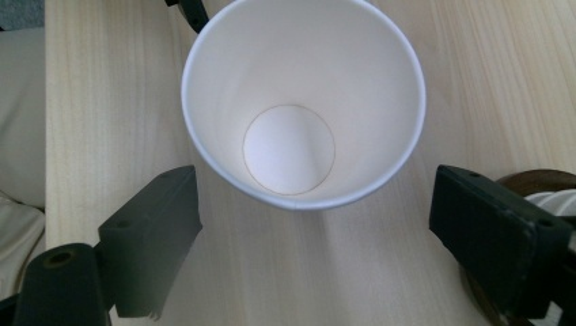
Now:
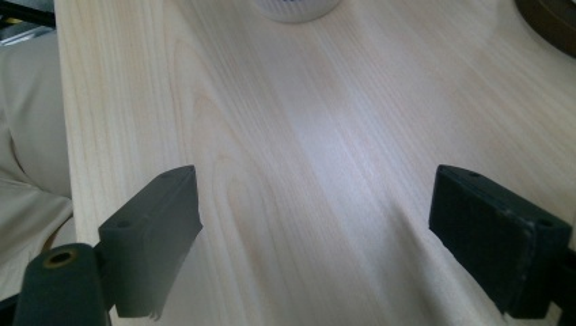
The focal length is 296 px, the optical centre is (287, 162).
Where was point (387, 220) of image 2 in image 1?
out of view
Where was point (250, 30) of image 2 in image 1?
[234, 184]
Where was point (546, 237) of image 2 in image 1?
on the gripper
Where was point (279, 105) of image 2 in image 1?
[239, 277]
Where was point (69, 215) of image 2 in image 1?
[40, 230]
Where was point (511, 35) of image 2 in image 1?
[445, 263]
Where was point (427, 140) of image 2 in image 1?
out of view
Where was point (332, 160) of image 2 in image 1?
out of view
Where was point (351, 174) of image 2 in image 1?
out of view
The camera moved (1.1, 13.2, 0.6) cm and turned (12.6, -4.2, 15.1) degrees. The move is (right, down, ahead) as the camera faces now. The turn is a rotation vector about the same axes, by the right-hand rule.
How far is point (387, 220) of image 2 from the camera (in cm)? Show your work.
In image 1: out of view, so can't triangulate
Depth by eye ≈ 11.9 cm
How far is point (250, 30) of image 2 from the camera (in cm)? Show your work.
In image 1: (234, 184)
Lens distortion: small
With the camera's turn undone = (234, 184) rotated by (-12.6, 4.2, -15.1) degrees = (271, 261)
Parallax in y = 261 - 30 = 231 px
Pixels from centre = 261 - 162 = 99 px
Depth = (focal length * move down - pixels from centre * move ahead) / parallax = (296 * 13.2 - 99 * 0.6) / 231 = (3907.2 - 59.4) / 231 = 3847.8 / 231 = 16.7 cm
